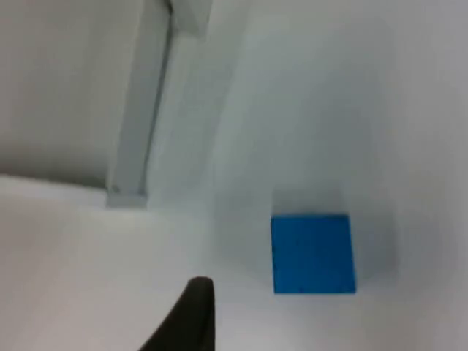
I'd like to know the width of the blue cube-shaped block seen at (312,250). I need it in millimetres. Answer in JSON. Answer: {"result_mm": 46}
